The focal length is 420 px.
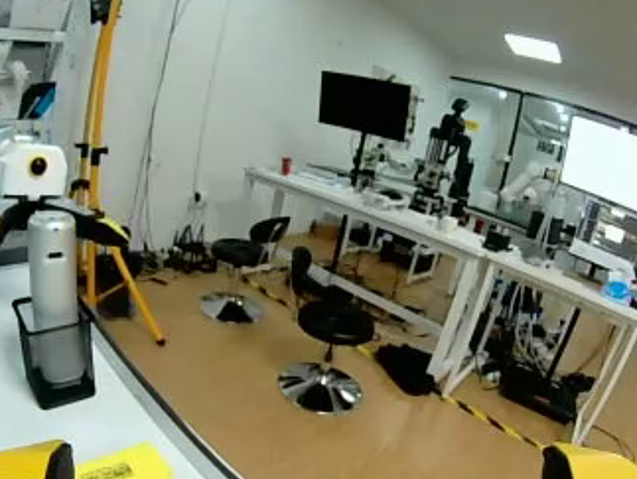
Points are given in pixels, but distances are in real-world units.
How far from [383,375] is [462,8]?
3.557 metres

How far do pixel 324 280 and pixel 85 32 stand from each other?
2153 mm

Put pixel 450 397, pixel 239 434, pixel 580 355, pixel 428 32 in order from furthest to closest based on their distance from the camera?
pixel 428 32 > pixel 580 355 > pixel 450 397 > pixel 239 434

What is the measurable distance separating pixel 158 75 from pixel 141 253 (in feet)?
3.871

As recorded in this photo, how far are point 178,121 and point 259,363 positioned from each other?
1743 mm

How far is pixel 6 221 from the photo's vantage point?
1.139 feet

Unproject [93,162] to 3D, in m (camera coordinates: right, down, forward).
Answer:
(-0.982, -0.354, 1.619)

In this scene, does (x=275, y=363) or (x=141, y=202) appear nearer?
(x=275, y=363)

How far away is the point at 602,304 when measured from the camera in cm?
133.3

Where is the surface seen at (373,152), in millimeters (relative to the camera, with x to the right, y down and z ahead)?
(469, -741, 3473)

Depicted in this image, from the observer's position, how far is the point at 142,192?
260.4cm

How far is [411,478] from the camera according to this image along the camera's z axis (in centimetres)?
131.9

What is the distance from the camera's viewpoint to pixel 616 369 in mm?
1324

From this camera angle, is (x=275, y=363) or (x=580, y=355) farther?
(x=580, y=355)

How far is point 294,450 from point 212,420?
33.7 cm

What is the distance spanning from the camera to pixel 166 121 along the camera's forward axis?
2.585 m

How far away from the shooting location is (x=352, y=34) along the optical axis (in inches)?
146.80

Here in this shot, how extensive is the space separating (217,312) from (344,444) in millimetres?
1119

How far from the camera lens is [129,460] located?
0.952 ft

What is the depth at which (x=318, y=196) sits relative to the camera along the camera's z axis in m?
2.247

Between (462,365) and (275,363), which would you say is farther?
(462,365)

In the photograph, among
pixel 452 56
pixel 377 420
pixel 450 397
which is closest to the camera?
pixel 377 420

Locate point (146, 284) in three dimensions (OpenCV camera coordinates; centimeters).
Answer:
(-106.1, 26.9, 240.9)
